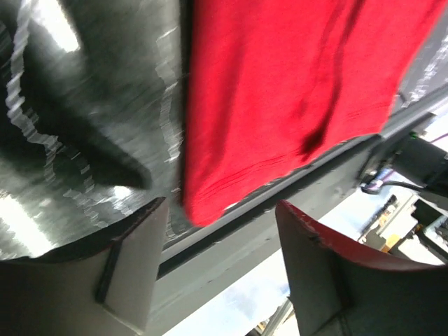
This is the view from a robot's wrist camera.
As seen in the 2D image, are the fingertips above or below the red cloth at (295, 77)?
below
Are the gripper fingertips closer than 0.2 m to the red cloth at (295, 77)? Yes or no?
yes
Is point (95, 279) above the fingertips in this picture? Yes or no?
no
